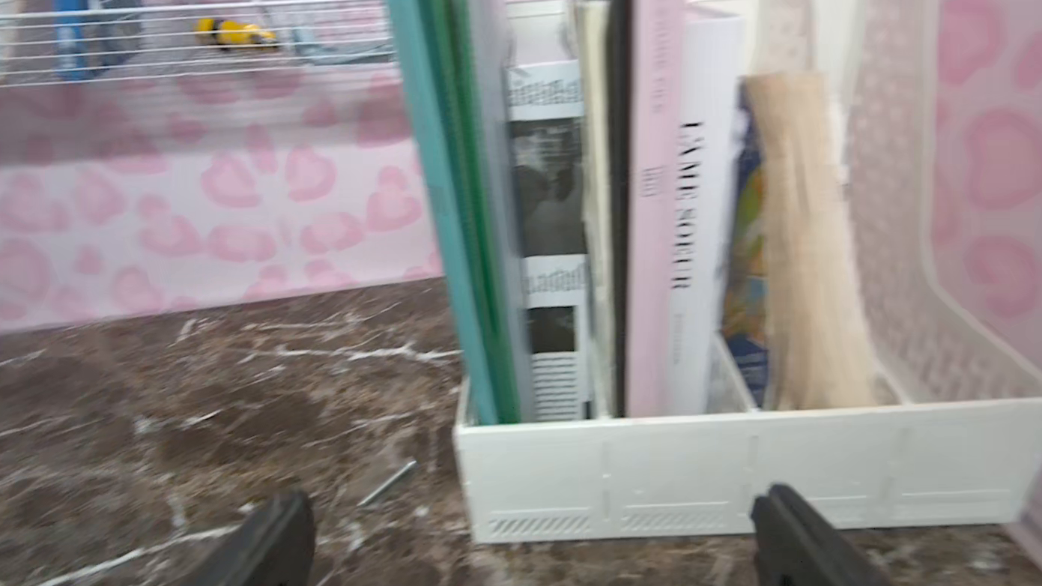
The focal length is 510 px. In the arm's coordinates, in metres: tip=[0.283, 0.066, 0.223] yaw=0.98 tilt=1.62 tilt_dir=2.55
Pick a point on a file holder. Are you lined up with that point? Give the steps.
File holder: at (746, 465)
Going straight down, the gripper lands: below the image
Gap right in the image ≈ 0.107 m
Gap up in the image ≈ 0.143 m
Image right, in the arm's axes = (cos(yaw), sin(yaw)) = (cos(0.98), sin(0.98)) = (0.557, 0.830)
Image up, in the arm's axes = (-sin(yaw), cos(yaw)) = (-0.830, 0.557)
Move = gap right × image right + gap up × image up = 0.107 × (0.557, 0.830) + 0.143 × (-0.830, 0.557) = (-0.059, 0.168) m
Goal = tip + move = (0.283, 0.066) + (-0.059, 0.168) = (0.224, 0.234) m
Length of the move = √((-0.059)² + 0.168²) = 0.178 m
Lined up (within 0.02 m)? 0.178 ≥ 0.02, so no
